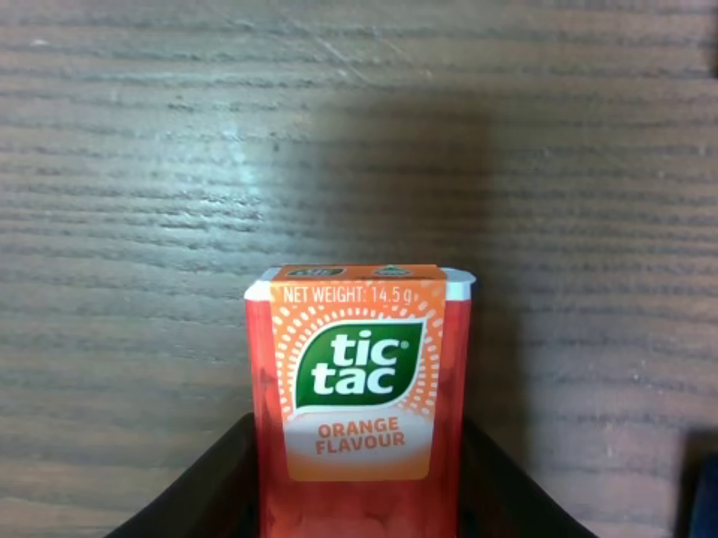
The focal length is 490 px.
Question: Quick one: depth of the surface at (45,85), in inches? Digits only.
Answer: 3.6

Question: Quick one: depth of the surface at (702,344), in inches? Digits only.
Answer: 3.9

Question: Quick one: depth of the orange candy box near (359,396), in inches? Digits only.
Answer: 3.0

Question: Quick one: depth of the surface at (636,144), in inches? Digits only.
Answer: 3.7

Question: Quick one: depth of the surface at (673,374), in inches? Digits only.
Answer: 4.0

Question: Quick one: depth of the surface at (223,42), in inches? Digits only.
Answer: 3.6

